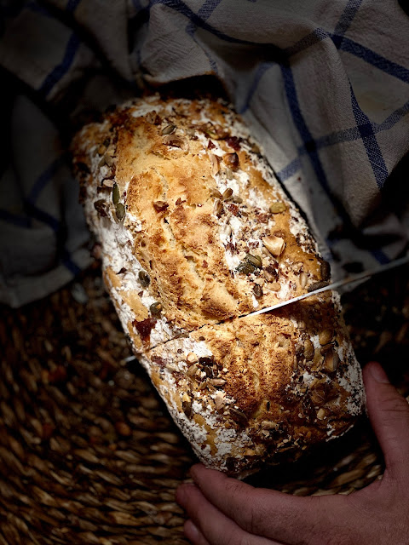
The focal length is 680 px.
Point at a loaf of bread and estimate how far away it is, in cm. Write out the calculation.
Location: (213, 278)
Edges: (131, 102), (297, 455)
Apparent size = √((297 - 131)² + (455 - 102)²) = 390 px
True size ≈ 23.0 cm
Distance from the camera = focal length · true size / apparent size = 680 · 23.0 / 390 = 40.1 cm
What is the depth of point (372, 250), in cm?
45.8
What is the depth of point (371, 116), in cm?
41.1
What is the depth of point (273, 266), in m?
0.400
